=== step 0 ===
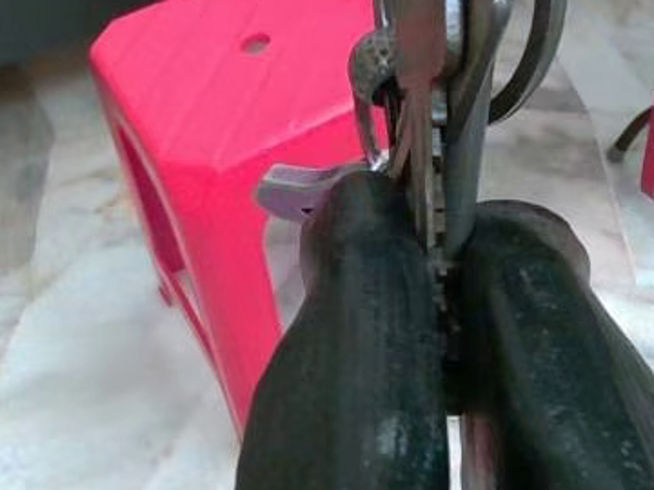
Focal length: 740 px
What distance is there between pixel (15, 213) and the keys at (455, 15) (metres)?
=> 1.241m
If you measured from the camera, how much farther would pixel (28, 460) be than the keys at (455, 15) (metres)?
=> 0.867m
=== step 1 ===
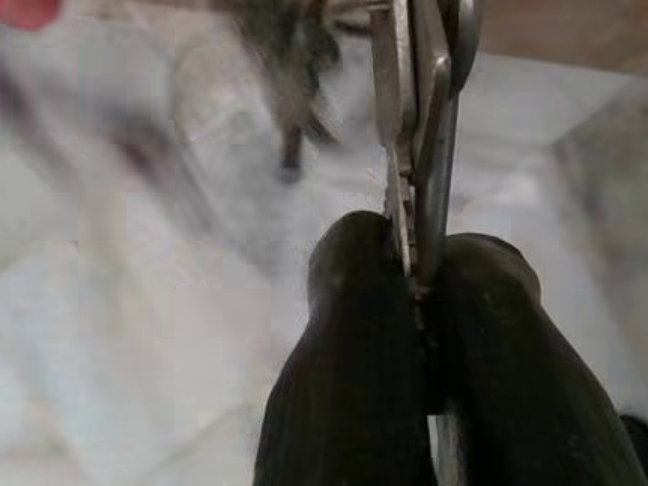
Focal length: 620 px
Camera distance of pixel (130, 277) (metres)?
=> 0.710m
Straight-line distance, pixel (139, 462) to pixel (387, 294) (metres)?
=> 0.677m
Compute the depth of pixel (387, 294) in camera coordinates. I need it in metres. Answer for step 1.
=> 0.073m
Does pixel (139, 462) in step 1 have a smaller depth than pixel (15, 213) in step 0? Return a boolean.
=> True
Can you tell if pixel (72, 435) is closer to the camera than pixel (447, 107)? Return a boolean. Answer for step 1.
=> False
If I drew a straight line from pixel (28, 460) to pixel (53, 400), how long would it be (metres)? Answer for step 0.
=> 0.077m
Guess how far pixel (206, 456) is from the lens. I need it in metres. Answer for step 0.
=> 0.909m
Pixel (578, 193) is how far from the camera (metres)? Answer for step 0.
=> 1.075m
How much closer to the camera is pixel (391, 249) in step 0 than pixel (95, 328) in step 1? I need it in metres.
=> 0.628m
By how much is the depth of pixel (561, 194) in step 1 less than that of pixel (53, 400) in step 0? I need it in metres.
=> 0.285m
